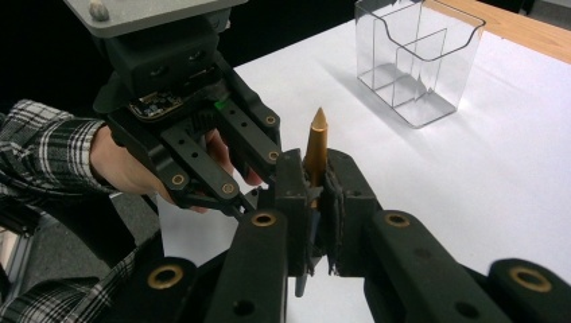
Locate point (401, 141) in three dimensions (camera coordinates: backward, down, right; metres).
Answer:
(-0.313, -0.021, 0.125)

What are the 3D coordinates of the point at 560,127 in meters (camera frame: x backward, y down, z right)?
(-0.285, -0.033, 0.270)

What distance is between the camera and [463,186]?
266mm

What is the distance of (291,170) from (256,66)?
409mm

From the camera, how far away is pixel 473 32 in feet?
0.826

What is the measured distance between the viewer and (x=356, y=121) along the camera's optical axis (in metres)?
0.347

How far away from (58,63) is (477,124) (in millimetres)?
628

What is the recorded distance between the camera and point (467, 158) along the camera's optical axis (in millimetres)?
284

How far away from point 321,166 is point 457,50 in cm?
24.2

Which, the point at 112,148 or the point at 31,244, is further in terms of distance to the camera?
the point at 31,244

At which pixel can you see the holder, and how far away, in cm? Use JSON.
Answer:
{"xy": [418, 61], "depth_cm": 26.7}

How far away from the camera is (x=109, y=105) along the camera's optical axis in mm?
141

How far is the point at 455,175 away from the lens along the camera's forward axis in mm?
274

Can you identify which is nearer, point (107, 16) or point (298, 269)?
point (298, 269)

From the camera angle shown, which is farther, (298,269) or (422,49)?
(422,49)

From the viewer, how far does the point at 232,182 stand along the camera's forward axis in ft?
0.420

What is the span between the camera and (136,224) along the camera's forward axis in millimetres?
1124
